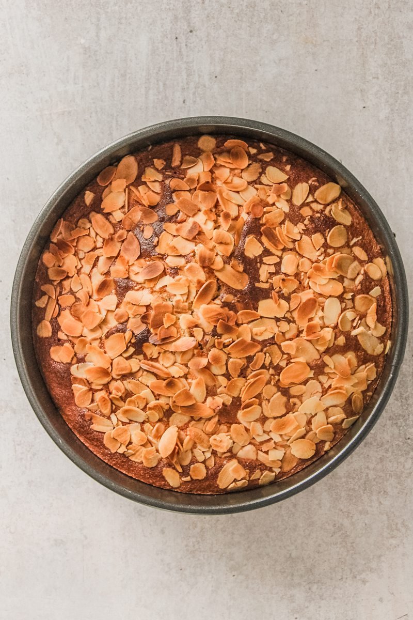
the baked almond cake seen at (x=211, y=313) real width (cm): 22.3
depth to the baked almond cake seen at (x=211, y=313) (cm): 50.3
